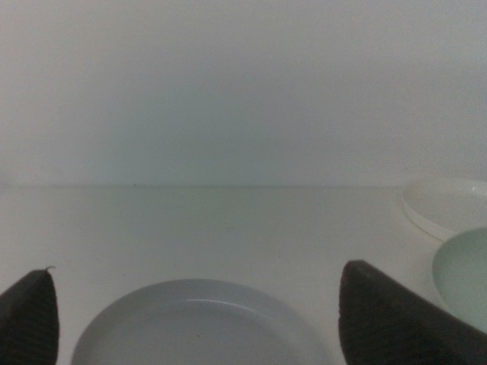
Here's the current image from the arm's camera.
How far forward along the gripper's pointing direction does the grey bowl located at [199, 324] sit relative to the gripper's fingertips? Round it.
Answer: about 8 inches
How big a vertical shift, in the gripper's own frame, aims the gripper at the grey bowl located at [199, 324]? Round it.
Answer: 7 inches down
